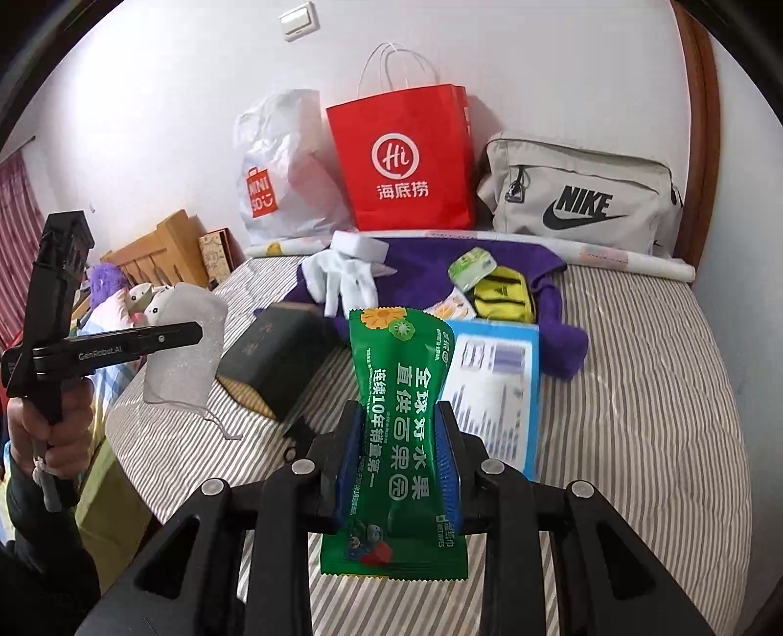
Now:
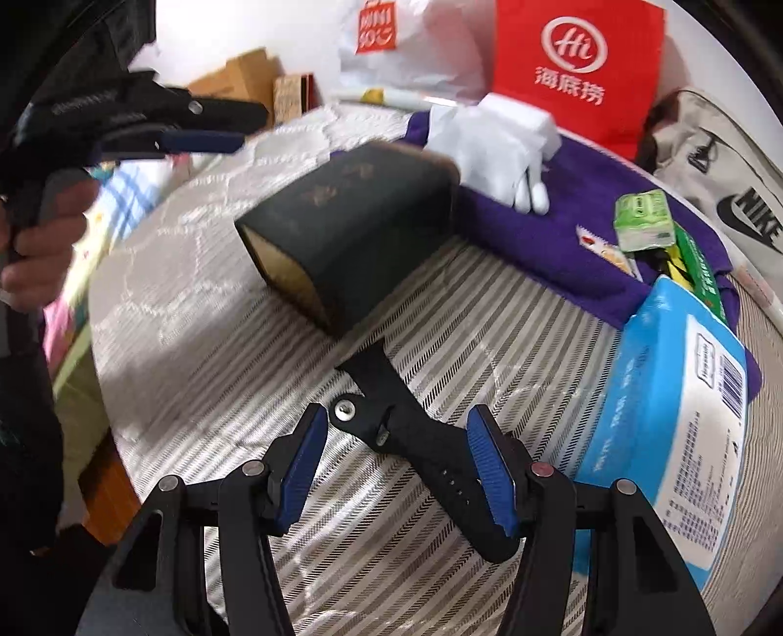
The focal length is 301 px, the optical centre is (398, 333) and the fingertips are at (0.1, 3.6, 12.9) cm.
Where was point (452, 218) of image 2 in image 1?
[327, 338]
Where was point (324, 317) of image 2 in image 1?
[269, 410]
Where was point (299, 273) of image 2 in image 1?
[248, 390]
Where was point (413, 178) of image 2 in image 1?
[292, 327]
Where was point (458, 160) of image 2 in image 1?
[326, 295]
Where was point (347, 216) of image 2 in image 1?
[264, 357]
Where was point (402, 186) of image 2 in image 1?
[288, 333]
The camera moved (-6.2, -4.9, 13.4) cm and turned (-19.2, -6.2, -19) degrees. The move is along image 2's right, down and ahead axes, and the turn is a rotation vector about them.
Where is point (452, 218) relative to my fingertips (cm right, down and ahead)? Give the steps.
In image 1: (327, 338)
Lens distortion: too large to triangulate
Depth by eye ~ 19.4 cm
Right of the camera ~ 3.8 cm
Down from the camera ~ -7.9 cm
From the fingertips = (right, down, depth) - fingertips = (3.8, -7.9, 19.4) - (0.1, 3.6, 12.9) = (3.7, -11.5, 6.5) cm
Would the fingertips close on that exact spot? no
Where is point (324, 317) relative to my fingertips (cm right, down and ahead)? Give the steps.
In image 1: (269, 410)
Lens distortion: too large to triangulate
Depth by eye ~ 15.4 cm
Right of the camera = (x - centre x) * depth / focal length = (324 - 398) * 15.4 / 301 = -3.8 cm
Down from the camera = (y - centre y) * depth / focal length = (317 - 333) * 15.4 / 301 = -0.8 cm
From the fingertips = (right, down, depth) - fingertips = (-3.8, -0.8, 15.4) - (0.1, 3.6, 12.9) = (-3.9, -4.4, 2.5) cm
Would the fingertips close on that exact spot? no
